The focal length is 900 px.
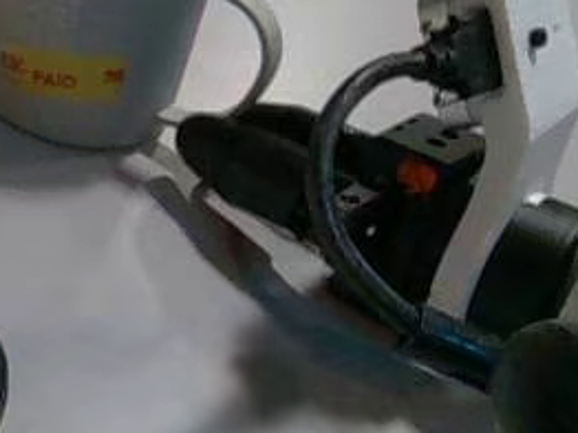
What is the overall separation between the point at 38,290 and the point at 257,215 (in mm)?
79

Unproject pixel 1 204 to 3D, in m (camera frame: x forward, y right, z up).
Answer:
(0.271, -0.090, 0.004)

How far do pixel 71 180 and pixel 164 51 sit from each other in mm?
54

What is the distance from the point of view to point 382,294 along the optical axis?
230mm

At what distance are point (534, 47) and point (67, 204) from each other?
0.145m

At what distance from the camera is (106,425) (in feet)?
0.722

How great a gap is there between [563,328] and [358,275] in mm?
130

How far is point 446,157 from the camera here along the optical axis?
0.262 meters

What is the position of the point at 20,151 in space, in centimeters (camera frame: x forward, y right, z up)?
(29.4, -9.0, 2.2)

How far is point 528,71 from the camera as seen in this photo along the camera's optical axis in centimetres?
24.2

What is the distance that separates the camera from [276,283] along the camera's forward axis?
292mm

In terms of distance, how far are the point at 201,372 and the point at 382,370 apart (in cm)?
6.1

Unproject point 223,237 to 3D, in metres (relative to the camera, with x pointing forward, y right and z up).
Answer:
(0.300, -0.022, -0.007)

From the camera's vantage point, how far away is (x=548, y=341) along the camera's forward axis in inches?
3.83

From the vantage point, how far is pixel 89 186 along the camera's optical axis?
293 millimetres

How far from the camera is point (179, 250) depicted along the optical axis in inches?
11.24

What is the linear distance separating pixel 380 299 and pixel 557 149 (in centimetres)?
7.6

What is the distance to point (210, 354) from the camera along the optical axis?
0.254 m
